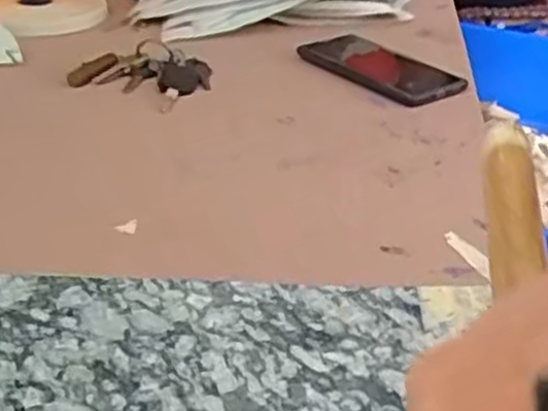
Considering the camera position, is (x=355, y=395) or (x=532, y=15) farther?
(x=532, y=15)

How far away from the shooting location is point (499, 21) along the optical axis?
1.555 metres

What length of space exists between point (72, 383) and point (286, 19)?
0.587 meters

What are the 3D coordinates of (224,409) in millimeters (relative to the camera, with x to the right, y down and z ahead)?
(-19, 78, 314)

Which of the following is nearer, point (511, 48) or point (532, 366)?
point (532, 366)

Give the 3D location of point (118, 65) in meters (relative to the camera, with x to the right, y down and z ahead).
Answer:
(-0.140, -0.128, 0.736)

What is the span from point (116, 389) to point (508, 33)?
1.361 meters

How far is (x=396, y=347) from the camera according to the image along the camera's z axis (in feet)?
1.134

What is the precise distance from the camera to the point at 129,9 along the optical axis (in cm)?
91.6

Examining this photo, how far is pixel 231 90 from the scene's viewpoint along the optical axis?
2.300 ft

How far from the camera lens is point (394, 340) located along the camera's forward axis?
0.350m

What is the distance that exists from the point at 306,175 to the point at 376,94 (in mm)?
164

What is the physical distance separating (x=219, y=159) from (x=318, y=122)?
4.06 inches

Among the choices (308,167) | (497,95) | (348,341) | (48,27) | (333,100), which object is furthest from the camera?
(497,95)

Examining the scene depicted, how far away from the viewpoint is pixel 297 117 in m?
0.650

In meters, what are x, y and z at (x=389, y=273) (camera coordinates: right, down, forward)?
(0.068, 0.040, 0.466)

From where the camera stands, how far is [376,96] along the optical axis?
68.7 cm

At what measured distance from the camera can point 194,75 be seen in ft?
2.360

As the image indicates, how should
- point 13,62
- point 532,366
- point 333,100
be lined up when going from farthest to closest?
1. point 13,62
2. point 333,100
3. point 532,366

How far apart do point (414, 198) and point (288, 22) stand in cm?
37.4

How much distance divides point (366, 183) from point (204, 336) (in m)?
0.231

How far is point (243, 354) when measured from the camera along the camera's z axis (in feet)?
1.123
